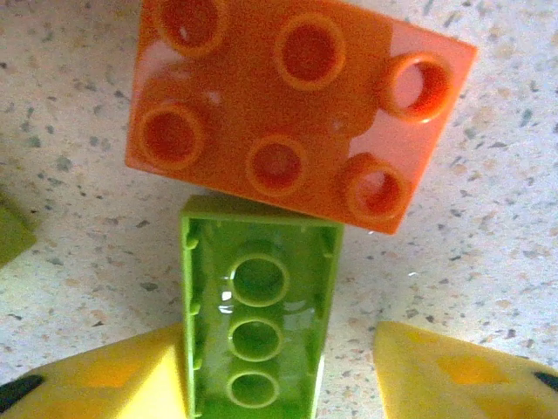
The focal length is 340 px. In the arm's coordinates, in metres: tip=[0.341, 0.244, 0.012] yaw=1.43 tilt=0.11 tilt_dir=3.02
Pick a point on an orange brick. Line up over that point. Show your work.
Orange brick: pixel (288, 97)
Going straight down, the gripper lands at: (285, 339)
Offset right in the picture ≈ 0.001 m
Offset up in the picture ≈ 0.063 m
Picture right, in the arm's axes = (cos(yaw), sin(yaw)) = (cos(1.43), sin(1.43)) = (0.140, 0.990)
Picture up, in the arm's axes = (-sin(yaw), cos(yaw)) = (-0.990, 0.140)
Move = offset right × picture right + offset up × picture up = 0.001 × (0.140, 0.990) + 0.063 × (-0.990, 0.140) = (-0.062, 0.010) m
New position = tip + move = (0.341, 0.244) + (-0.062, 0.010) = (0.279, 0.254) m
Distance to move = √((-0.062)² + 0.010²) = 0.063 m
Lined up to begin with (within 0.02 m)? 0.063 ≥ 0.02, so no
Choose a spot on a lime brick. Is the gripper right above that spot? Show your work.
Lime brick: pixel (254, 305)
Going straight down, the gripper lands at: (285, 339)
Offset right in the picture ≈ -0.007 m
Offset up in the picture ≈ 0.021 m
Picture right, in the arm's axes = (cos(yaw), sin(yaw)) = (cos(1.43), sin(1.43)) = (0.140, 0.990)
Picture up, in the arm's axes = (-sin(yaw), cos(yaw)) = (-0.990, 0.140)
Move = offset right × picture right + offset up × picture up = -0.007 × (0.140, 0.990) + 0.021 × (-0.990, 0.140) = (-0.022, -0.004) m
New position = tip + move = (0.341, 0.244) + (-0.022, -0.004) = (0.319, 0.240) m
Distance to move = √((-0.022)² + (-0.004)²) = 0.022 m
Lined up (within 0.02 m)? 0.022 ≥ 0.02, so no
